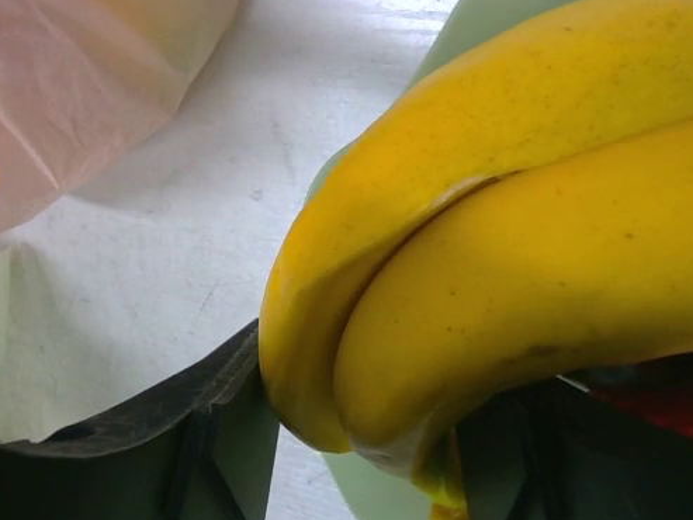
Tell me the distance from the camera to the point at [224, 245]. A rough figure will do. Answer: roughly 24 centimeters
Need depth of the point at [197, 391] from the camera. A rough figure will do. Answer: roughly 9 centimeters
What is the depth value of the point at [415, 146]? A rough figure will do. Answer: roughly 8 centimeters
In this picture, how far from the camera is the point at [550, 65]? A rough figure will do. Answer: roughly 7 centimeters
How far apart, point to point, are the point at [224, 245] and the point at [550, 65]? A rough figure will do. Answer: roughly 19 centimeters
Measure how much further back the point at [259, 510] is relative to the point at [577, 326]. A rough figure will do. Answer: roughly 4 centimeters
